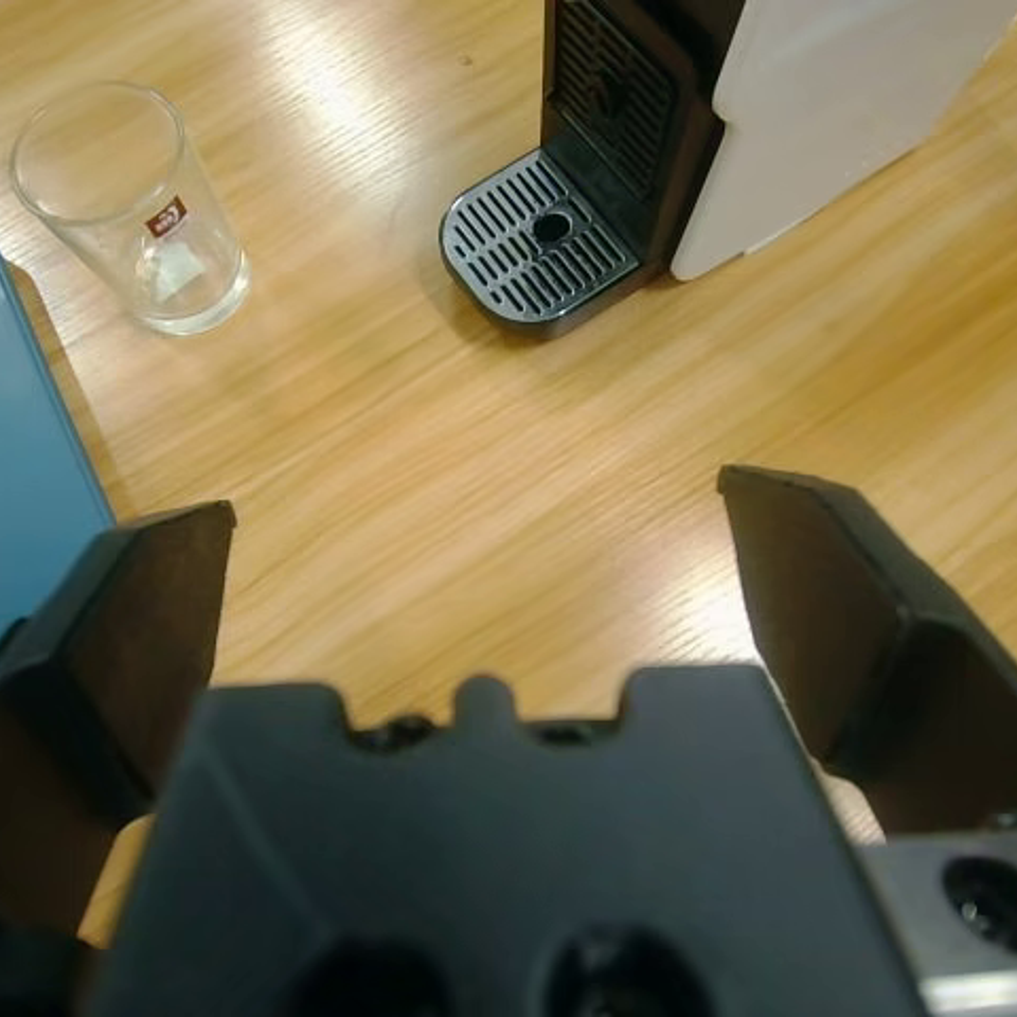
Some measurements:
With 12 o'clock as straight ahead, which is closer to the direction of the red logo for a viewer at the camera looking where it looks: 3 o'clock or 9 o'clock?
9 o'clock
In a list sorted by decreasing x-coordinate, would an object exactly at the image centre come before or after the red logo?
Before
